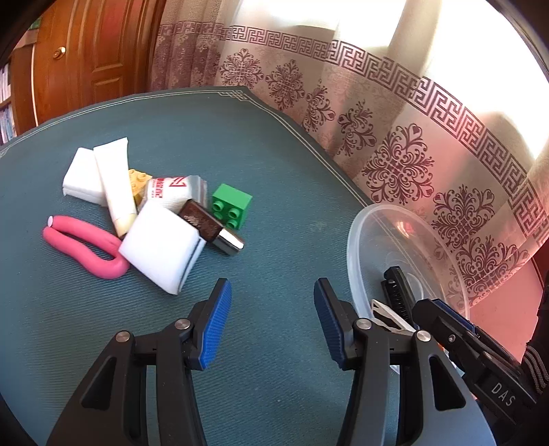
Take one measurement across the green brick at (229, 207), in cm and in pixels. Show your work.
True size ~ 3.3 cm
Endpoints: (211, 200), (245, 214)
Apparent size = sqrt((245 - 211)**2 + (214 - 200)**2) = 37 px
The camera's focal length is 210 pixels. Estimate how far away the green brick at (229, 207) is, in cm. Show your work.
Depth = focal length * true size / apparent size = 210 * 3.3 / 37 = 18.7 cm
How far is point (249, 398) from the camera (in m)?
0.113
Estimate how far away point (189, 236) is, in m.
0.137
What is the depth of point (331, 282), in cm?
19.3
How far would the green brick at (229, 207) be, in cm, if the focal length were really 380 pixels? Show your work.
Depth = focal length * true size / apparent size = 380 * 3.3 / 37 = 33.9 cm
